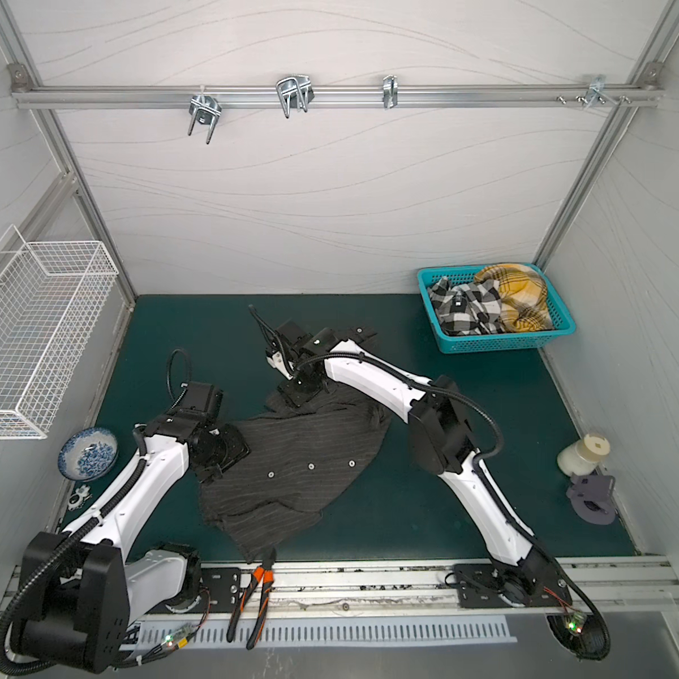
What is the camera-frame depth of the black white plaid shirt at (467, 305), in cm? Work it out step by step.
Actual span ≈ 17.5 cm
Edges: (434, 306), (500, 304)
Span in pixels = √((500 − 434)² + (306 − 304)²) = 66 px
Focal length ≈ 410 px
Depth = focal length × actual span ÷ span in pixels = 410 × 17.5 ÷ 66 = 108.7 cm
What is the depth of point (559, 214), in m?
1.070
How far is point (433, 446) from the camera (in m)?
0.586
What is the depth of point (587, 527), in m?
0.832
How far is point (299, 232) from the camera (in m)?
1.118
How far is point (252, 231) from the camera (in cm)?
110.1
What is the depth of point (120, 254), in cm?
116.2
